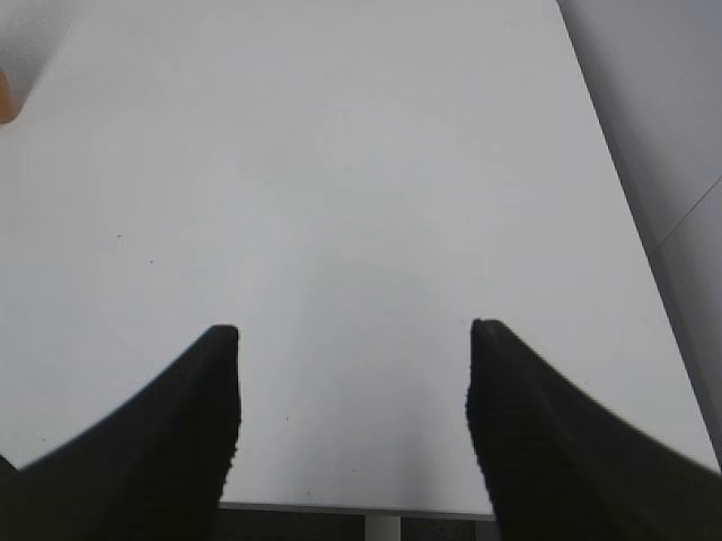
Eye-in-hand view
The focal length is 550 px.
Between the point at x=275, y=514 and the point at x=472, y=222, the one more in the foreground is the point at x=275, y=514.
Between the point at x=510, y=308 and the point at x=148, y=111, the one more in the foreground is the point at x=510, y=308.
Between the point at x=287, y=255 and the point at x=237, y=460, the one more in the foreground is the point at x=237, y=460.
